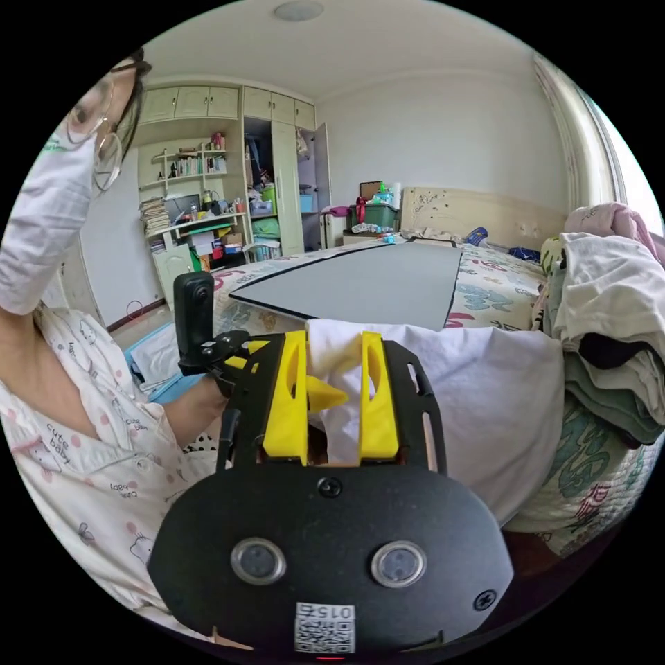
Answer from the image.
- The spot at pixel (258,236) from the spot at pixel (304,185), distance, in feet? A rough figure will do. Tell me briefly.
- I'd say 5 ft.
- Checking: how far is the spot at pixel (219,179) from my camera right now, in feet? A rough figure will do. Tell me briefly.
- The depth is 8 ft.
- quick check: the spot at pixel (264,178) or the spot at pixel (304,185) closer to cam? Tell me briefly.
- The spot at pixel (264,178) sits closer.
- depth of the spot at pixel (258,236)
Use feet. A rough figure will do. Tell me briefly.
- Roughly 10 ft.
- I need to know if the spot at pixel (397,219) is closer than 6 ft to the camera. True or false?
- false
